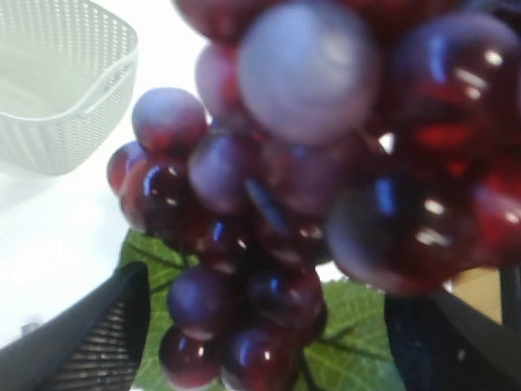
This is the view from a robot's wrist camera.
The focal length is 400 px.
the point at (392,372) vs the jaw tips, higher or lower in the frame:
Lower
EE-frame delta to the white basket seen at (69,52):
Left by 206 mm, up by 48 mm and forward by 344 mm
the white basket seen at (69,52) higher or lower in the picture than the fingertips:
Higher
